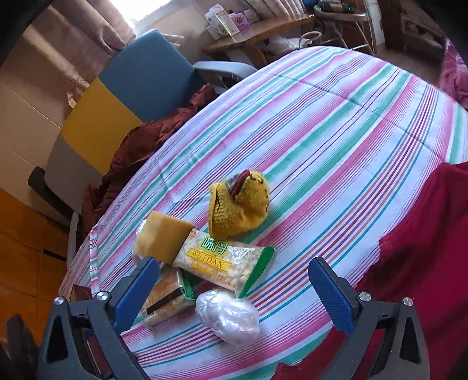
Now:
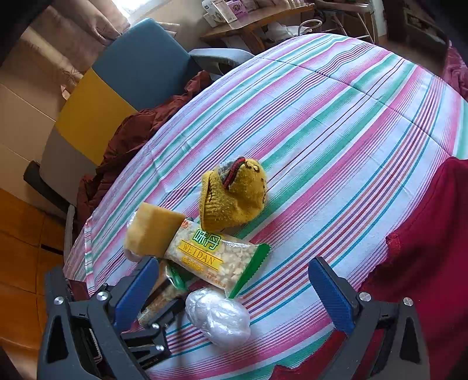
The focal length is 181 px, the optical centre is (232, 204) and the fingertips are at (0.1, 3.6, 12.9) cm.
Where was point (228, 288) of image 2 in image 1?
[238, 288]
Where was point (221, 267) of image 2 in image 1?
[230, 269]
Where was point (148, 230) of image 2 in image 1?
[158, 236]
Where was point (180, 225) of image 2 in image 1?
[188, 234]
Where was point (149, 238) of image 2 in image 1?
[158, 244]
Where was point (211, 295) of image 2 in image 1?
[222, 295]
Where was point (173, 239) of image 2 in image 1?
[182, 247]
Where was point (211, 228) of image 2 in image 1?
[219, 236]
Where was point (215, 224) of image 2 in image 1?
[223, 231]
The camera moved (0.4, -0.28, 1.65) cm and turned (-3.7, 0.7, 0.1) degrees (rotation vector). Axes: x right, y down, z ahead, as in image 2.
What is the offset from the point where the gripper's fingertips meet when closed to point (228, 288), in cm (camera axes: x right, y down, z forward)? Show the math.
Match in image 1: (238, 288)
Lens distortion: too large to triangulate
Depth by eye ~ 14.6 cm
Right of the camera ~ -0.3 cm
Down from the camera ~ 7.3 cm
Offset = (right, down, depth) - fingertips = (-0.3, 7.3, 14.6) - (0.1, 3.6, 12.9) = (-0.4, 3.7, 1.7) cm
Is that point where the fingertips would close? no
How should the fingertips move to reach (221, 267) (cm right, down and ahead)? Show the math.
Match in image 1: (230, 269)
Lens distortion: too large to triangulate
Depth by eye ~ 15.6 cm
Right of the camera ~ -1.0 cm
Down from the camera ~ 5.6 cm
Offset = (right, down, depth) - fingertips = (-1.0, 5.6, 15.6) - (0.1, 3.6, 12.9) = (-1.1, 2.0, 2.7) cm
Is that point where the fingertips would close? no
